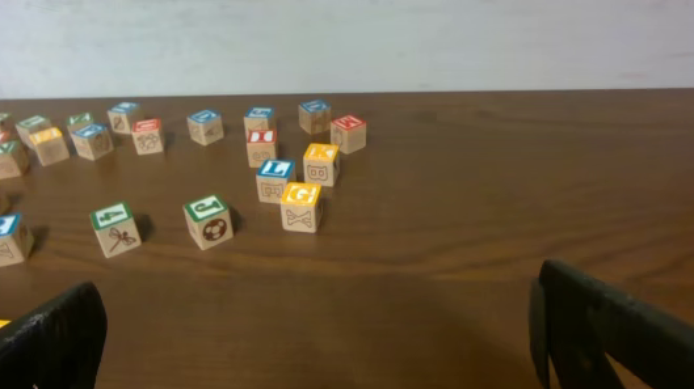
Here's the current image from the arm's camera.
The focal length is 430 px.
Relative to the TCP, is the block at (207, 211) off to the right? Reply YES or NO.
NO
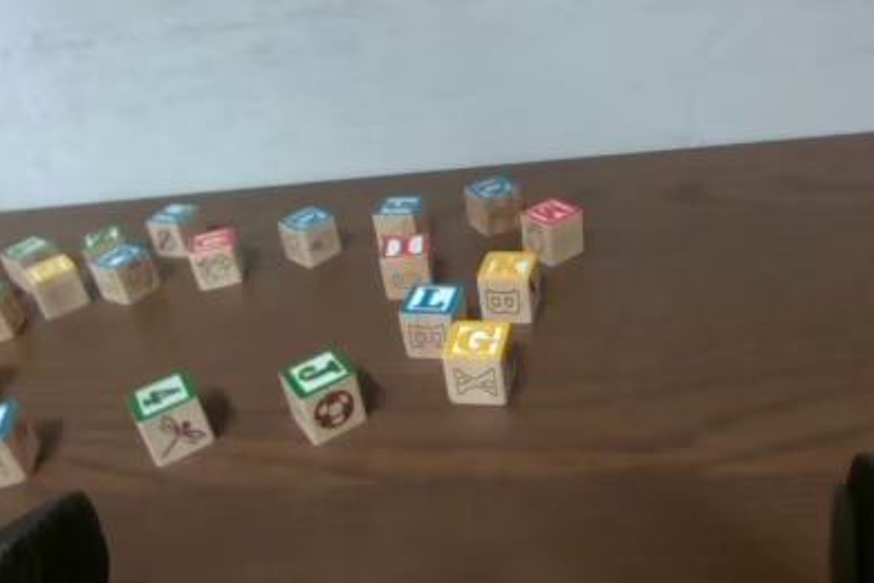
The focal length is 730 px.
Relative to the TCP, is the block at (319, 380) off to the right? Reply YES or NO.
NO
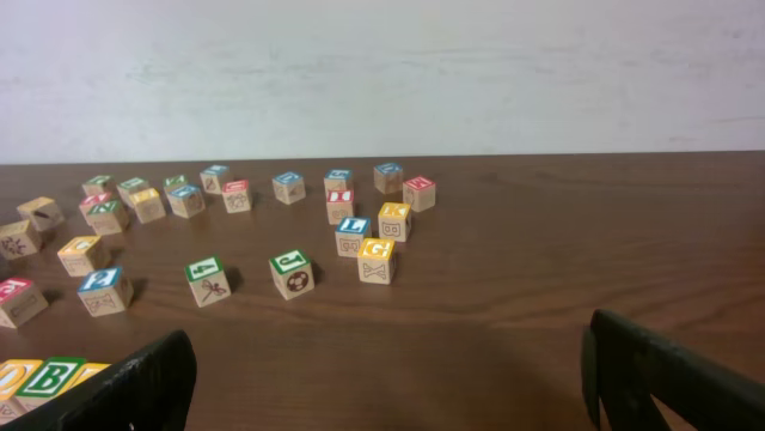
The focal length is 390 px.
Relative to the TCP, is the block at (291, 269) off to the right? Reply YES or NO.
NO
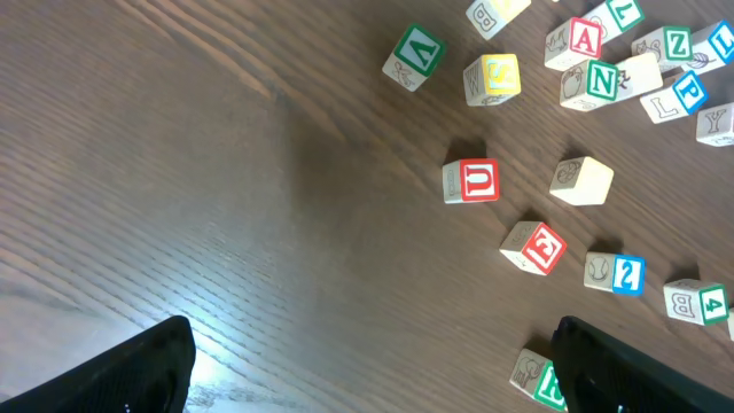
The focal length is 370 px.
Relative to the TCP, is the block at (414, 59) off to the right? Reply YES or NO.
YES
